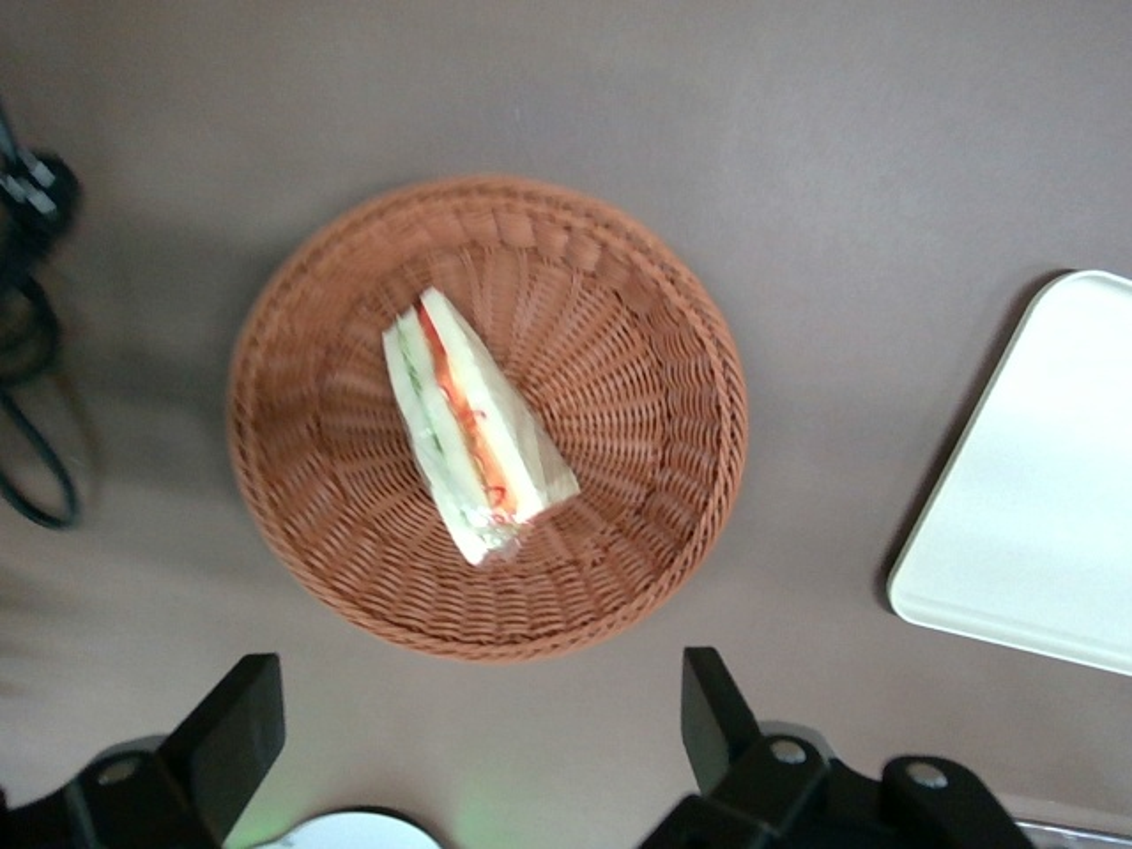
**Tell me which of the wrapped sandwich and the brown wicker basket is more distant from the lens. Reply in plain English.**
Out of the wrapped sandwich and the brown wicker basket, the one further from the camera is the brown wicker basket.

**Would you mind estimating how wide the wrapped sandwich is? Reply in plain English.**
From the image, the width of the wrapped sandwich is estimated at 6.5 cm.

